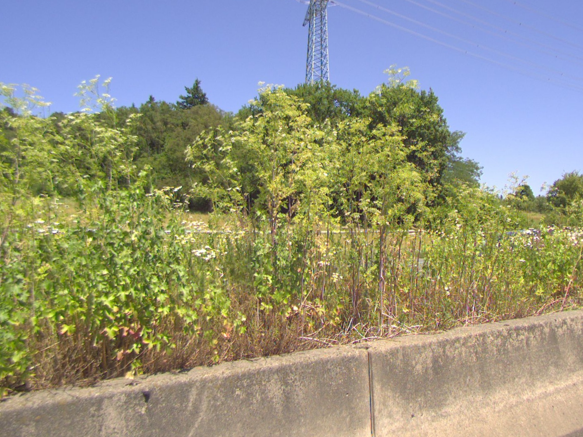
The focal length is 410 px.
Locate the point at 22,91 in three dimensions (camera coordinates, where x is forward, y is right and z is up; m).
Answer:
(2.19, -1.40, 0.64)

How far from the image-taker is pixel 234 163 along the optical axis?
2939 mm

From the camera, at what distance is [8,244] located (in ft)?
6.75

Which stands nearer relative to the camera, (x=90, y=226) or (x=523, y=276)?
(x=90, y=226)

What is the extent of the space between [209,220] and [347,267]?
108 cm

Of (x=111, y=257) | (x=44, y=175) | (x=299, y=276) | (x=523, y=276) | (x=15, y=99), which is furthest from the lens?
(x=523, y=276)

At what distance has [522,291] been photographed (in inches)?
145

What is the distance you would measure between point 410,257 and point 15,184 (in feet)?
9.38

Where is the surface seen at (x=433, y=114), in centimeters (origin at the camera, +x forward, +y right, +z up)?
(276, 98, 69)

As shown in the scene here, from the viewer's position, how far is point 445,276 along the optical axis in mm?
3117

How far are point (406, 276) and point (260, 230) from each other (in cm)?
186

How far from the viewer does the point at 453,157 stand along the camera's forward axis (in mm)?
70846

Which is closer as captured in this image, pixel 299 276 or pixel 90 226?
pixel 90 226

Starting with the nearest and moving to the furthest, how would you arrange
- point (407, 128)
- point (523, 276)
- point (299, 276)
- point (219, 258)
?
1. point (407, 128)
2. point (219, 258)
3. point (299, 276)
4. point (523, 276)

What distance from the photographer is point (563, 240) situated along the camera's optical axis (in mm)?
4496

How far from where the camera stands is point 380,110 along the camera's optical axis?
2.90 m

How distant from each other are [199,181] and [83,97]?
53.5 inches

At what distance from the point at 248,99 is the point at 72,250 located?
1203 mm

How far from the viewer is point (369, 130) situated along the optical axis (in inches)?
110

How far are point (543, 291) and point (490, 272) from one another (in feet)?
2.08

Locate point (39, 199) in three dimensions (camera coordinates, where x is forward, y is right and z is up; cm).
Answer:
(257, -155, 11)

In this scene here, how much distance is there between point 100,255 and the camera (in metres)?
2.09

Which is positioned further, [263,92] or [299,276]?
[299,276]
